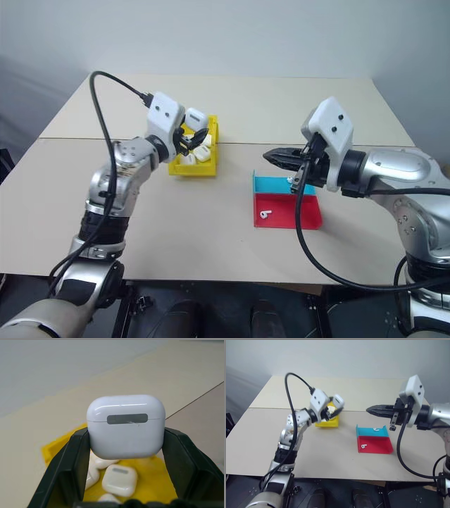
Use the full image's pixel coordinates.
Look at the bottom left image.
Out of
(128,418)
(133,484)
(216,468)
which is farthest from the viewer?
(133,484)

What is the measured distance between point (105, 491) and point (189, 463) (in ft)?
0.554

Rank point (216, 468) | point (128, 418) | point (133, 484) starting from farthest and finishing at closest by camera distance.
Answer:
point (133, 484), point (128, 418), point (216, 468)

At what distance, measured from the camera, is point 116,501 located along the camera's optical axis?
180mm

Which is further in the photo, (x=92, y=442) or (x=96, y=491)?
(x=96, y=491)

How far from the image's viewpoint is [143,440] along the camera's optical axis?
0.278 ft

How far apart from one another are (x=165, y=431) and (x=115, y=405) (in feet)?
0.121

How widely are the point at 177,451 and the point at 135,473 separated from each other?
0.455ft

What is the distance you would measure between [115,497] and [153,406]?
15.6 cm

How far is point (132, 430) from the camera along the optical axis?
0.276 feet

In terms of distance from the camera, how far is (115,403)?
0.084 metres

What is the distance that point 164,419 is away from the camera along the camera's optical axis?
0.280ft

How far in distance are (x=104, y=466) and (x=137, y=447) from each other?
148 mm

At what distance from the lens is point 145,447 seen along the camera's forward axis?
0.085m

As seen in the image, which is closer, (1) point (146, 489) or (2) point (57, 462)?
(2) point (57, 462)

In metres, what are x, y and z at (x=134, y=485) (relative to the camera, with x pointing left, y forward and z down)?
(-0.031, 0.191, 0.084)

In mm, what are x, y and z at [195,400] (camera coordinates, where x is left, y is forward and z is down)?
(-199, 326, -59)

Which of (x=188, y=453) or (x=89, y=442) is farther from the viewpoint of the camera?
(x=89, y=442)

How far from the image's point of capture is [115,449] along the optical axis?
8.6 centimetres

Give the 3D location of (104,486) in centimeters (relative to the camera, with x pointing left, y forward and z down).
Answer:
(1.1, 19.9, 8.9)

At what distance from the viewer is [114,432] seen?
0.278 feet

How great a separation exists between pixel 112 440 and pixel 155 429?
0.088 ft

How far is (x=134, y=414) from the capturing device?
8.2 cm
